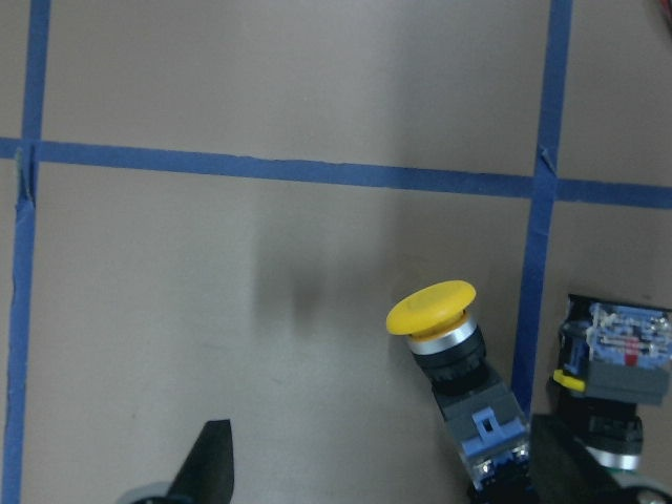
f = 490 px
> Quick one: depth of the yellow-capped button near 431,312? (Unit: centimetres)
18.5 centimeters
> How long is the yellow-capped button near 431,312? (Unit: centimetres)
3.7 centimeters
